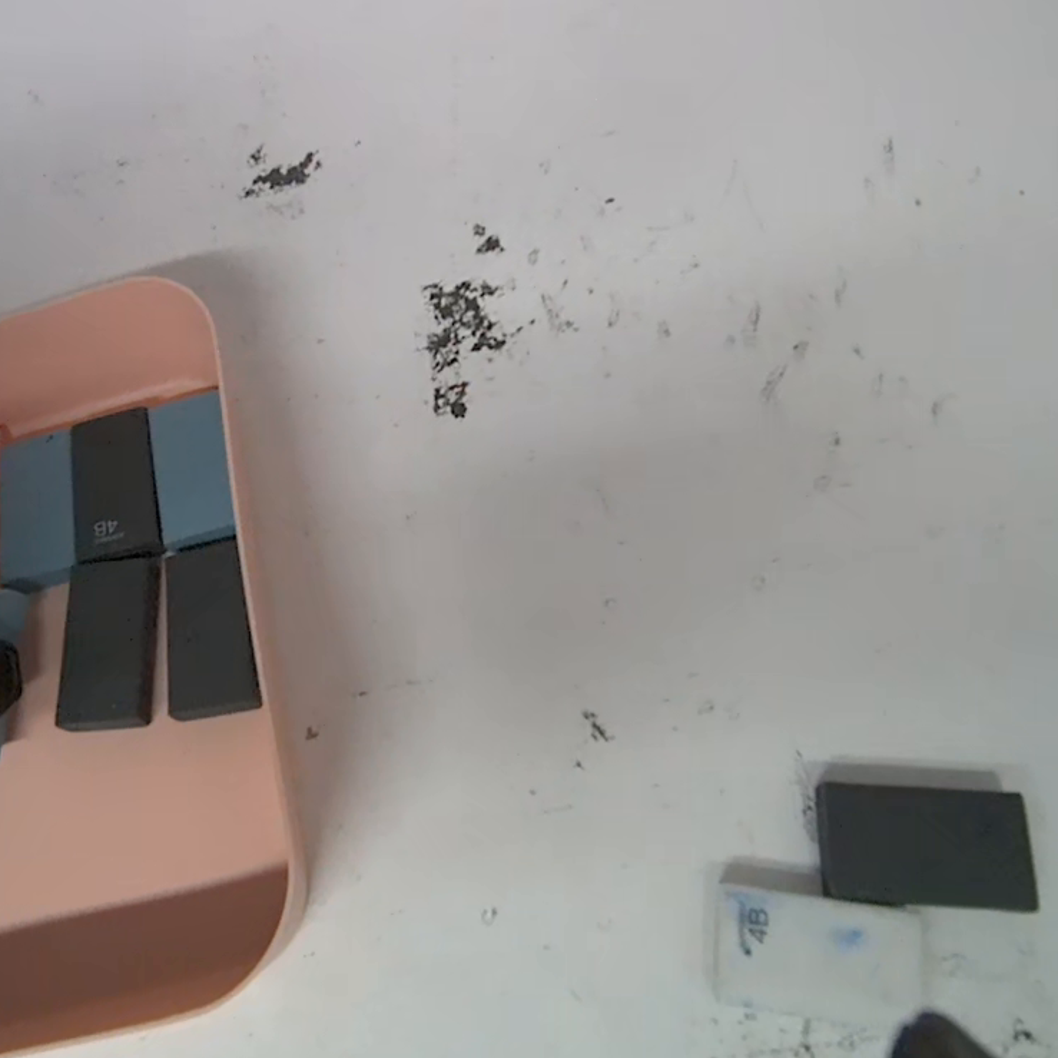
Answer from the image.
From this vantage point, how far off is the dark eraser at [925, 846]?
About 22.6 cm.
Let me know the depth of the white eraser at [809, 955].
About 22.1 cm.
How long is the white eraser at [809, 955] please?
About 4.7 cm.
